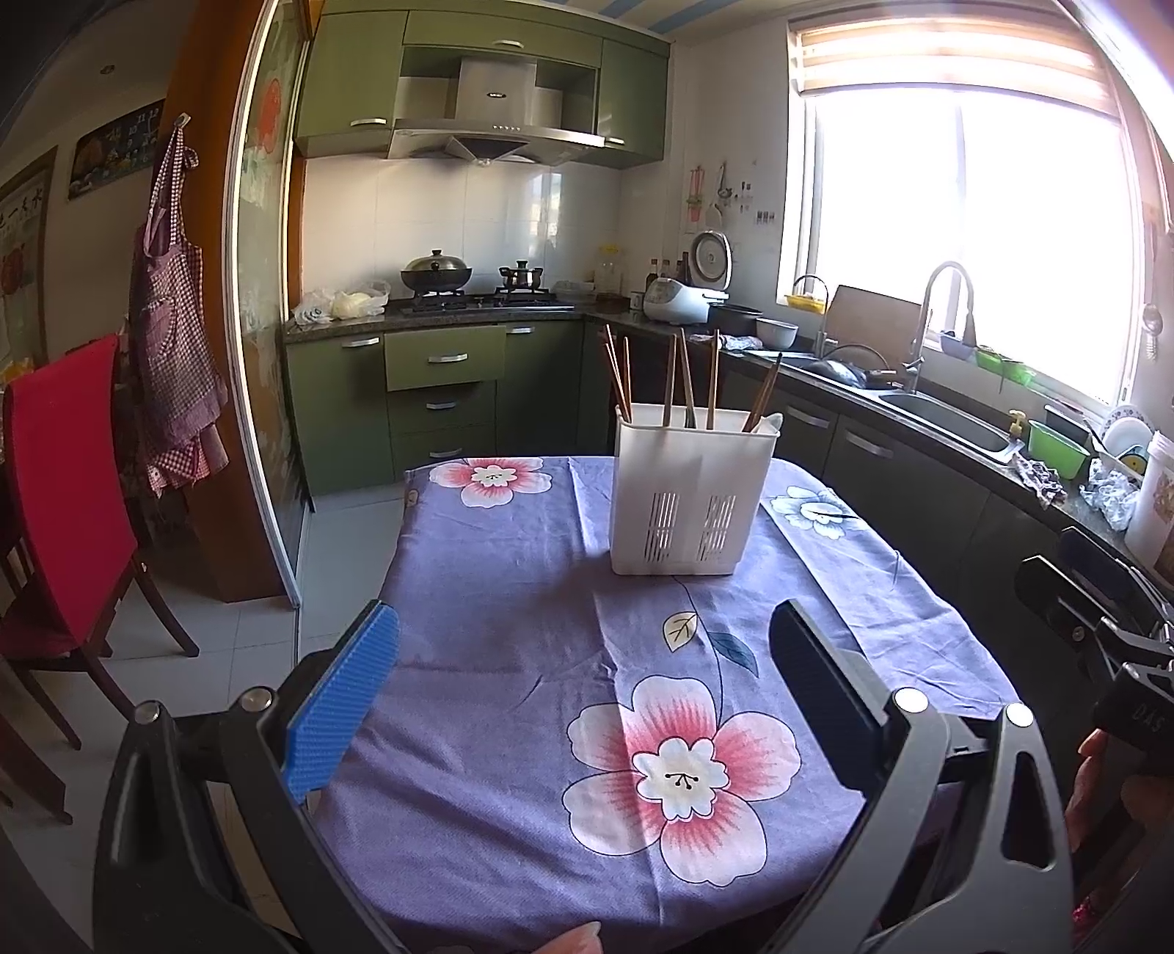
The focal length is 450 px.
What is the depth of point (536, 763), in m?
0.25
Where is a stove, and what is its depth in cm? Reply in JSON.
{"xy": [523, 299], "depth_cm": 198.0}
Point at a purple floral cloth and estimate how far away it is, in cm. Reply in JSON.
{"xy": [577, 743], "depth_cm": 27.0}
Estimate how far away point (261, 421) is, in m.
1.14
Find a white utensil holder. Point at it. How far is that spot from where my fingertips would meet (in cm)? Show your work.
Where the fingertips would meet: pixel (582, 598), depth ≈ 13.1 cm
White utensil holder: pixel (687, 492), depth ≈ 39.5 cm
Ahead = object depth - fingertip depth = 39.5 - 13.1 = 26.4 cm
Right of the fingertips ≈ 9.2 cm
Down from the fingertips ≈ -2.5 cm
Distance = √(ahead² + right² + down²) = √(26.4² + 9.2² + (-2.5)²) = 28.1 cm
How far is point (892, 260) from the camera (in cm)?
121.6
